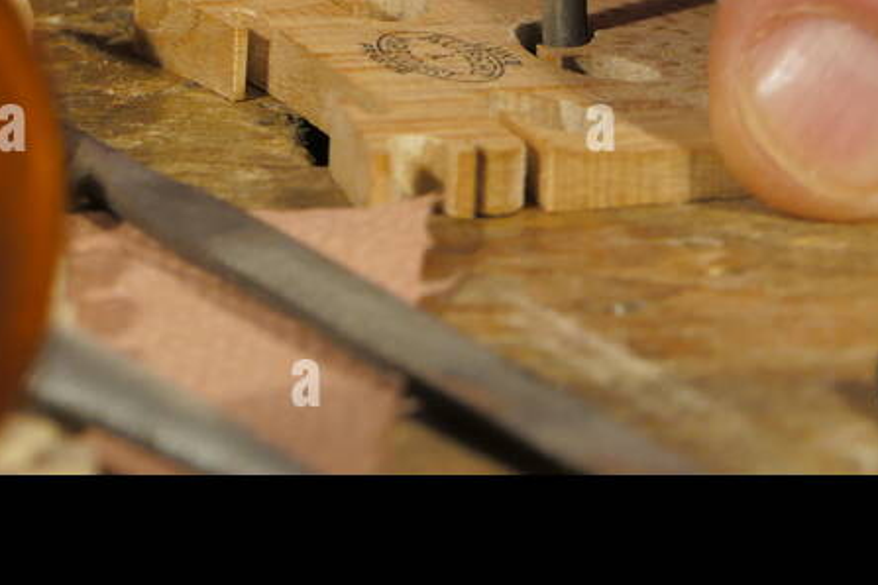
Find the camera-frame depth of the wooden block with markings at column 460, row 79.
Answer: 24.2 cm
